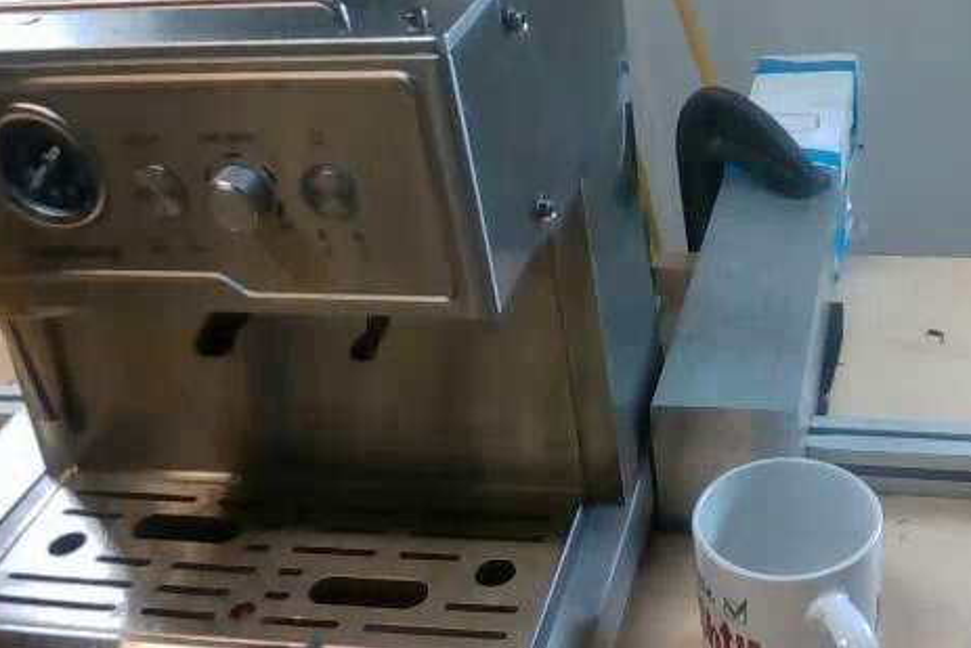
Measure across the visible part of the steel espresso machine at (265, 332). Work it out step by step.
Physical span ≈ 32.6 cm
Endpoints: (5, 332), (655, 332)
Span in pixels = 655 − 5 = 650 px
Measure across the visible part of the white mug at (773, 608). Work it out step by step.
Physical span ≈ 7.5 cm
Endpoints: (701, 611), (877, 606)
Span in pixels = √((877 − 701)² + (611 − 606)²) = 176 px
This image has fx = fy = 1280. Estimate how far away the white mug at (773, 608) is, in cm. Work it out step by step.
Distance = focal length × physical span / span in pixels = 1280 × 7.5 / 176 = 54.5 cm
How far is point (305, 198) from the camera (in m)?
0.438
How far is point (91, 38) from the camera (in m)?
0.425
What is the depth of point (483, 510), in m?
0.632
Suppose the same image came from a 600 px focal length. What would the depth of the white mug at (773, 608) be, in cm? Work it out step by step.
Distance = focal length × physical span / span in pixels = 600 × 7.5 / 176 = 25.6 cm
